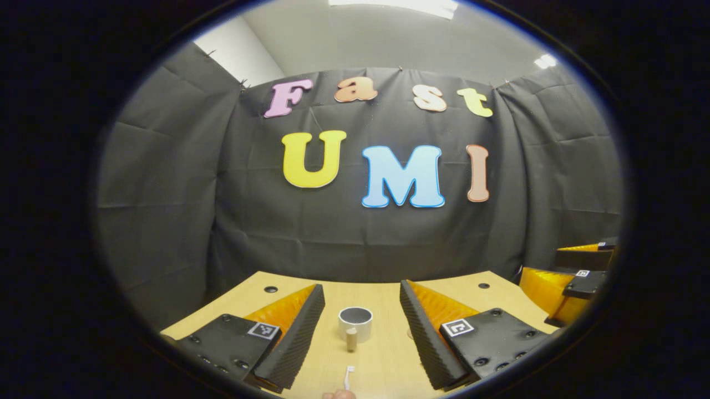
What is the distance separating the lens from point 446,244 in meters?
0.77

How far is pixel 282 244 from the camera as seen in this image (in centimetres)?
77.3

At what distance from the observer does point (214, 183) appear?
75.7 cm

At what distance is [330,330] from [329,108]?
1051mm

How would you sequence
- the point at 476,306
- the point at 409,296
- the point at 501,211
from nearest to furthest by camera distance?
the point at 409,296
the point at 476,306
the point at 501,211

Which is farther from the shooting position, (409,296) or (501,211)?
(501,211)

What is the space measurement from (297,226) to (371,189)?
0.39m

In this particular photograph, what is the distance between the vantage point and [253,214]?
2.526 feet

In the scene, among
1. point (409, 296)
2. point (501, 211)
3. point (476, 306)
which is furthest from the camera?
point (501, 211)

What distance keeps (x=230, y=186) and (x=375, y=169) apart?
2.473 feet

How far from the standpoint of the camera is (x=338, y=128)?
0.78m

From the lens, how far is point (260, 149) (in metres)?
0.78

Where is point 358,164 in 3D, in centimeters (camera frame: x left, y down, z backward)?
(-0.5, -19.2, -78.7)

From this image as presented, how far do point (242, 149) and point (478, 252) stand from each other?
4.501 feet

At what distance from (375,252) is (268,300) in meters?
0.52

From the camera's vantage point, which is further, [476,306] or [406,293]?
[476,306]

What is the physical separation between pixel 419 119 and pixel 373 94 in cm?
28.2

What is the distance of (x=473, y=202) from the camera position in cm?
72.6

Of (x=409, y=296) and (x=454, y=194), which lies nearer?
(x=409, y=296)

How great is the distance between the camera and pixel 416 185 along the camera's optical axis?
29.53 inches

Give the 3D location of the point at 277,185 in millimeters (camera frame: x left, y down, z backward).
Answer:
(375, -90, -776)

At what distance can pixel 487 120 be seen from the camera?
672mm

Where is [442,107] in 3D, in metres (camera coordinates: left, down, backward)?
(-0.457, -0.578, -0.743)
